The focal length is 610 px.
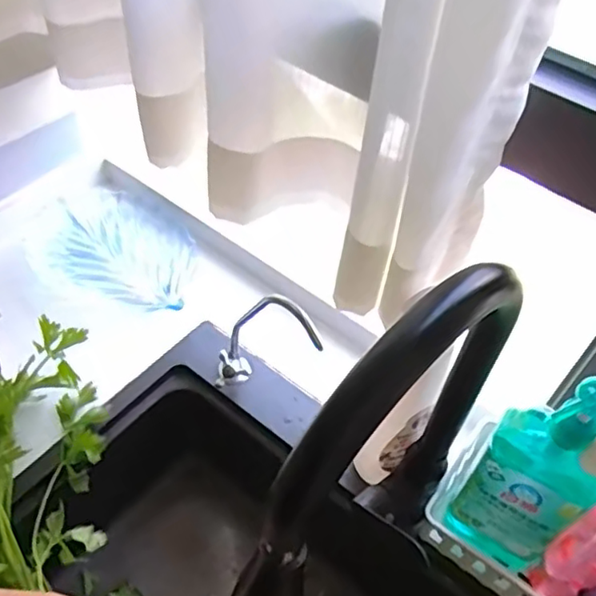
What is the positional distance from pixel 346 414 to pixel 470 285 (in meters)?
0.094

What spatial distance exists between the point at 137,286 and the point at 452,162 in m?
0.536

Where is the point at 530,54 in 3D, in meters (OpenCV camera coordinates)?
(0.147, -0.154, 0.383)

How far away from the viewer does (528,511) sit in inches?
21.03

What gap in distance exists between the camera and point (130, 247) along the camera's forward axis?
87.9 centimetres

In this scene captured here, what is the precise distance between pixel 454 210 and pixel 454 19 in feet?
0.522

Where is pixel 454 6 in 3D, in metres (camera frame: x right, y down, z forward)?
(0.086, -0.162, 0.337)

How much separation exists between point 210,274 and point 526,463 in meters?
0.485

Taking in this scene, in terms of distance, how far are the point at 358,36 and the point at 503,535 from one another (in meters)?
0.469

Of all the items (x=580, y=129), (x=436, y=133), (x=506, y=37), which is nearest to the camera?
(x=506, y=37)

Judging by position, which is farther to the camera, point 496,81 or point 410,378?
point 496,81

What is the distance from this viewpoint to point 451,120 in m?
0.386

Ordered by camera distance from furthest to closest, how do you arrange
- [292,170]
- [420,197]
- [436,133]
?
[292,170] > [420,197] > [436,133]

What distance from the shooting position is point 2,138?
75.2 cm

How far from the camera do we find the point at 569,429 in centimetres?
47.1

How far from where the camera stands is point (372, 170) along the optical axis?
44.4cm

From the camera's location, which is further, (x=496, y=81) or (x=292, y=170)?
(x=292, y=170)

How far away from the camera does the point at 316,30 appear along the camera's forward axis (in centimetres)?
49.1

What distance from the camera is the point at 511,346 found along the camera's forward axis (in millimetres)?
585

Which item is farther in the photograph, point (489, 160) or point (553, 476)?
point (553, 476)

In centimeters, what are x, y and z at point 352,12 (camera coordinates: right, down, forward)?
(4.4, -22.8, 48.8)

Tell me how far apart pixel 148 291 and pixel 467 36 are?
0.579m

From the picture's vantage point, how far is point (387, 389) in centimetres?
28.6
